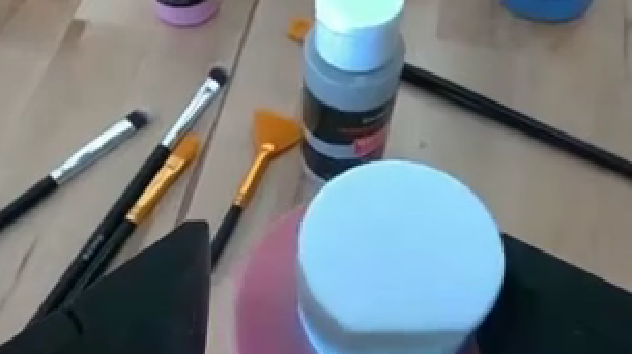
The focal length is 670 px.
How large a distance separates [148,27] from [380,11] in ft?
0.53

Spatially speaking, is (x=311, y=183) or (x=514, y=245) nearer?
(x=514, y=245)

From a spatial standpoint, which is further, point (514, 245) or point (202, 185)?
point (202, 185)

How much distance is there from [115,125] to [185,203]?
0.160 feet

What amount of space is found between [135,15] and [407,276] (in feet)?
0.89

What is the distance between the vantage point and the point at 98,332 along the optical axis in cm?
6.9

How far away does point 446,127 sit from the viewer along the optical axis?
0.962 ft

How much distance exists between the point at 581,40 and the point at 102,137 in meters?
0.23

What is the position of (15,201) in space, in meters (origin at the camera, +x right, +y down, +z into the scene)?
(-0.121, 0.010, 0.264)

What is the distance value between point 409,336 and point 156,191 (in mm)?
199

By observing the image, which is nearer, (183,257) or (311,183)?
(183,257)

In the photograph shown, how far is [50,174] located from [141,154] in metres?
0.04

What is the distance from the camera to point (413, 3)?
33.0cm

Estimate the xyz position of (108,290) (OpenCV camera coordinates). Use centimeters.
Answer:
(-2.5, 1.3, 7.9)

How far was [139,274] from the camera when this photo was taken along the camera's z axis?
0.09m

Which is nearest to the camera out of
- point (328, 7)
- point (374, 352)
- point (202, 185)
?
point (374, 352)

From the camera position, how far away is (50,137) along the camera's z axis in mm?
285

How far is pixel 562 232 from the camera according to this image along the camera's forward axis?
0.887ft

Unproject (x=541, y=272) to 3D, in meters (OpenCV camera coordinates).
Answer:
(0.029, 0.012, 0.088)

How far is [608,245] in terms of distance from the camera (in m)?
0.27

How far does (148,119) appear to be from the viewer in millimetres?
291

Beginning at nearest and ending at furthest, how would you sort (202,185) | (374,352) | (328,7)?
(374,352) < (328,7) < (202,185)

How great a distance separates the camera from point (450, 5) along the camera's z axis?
32.9 cm
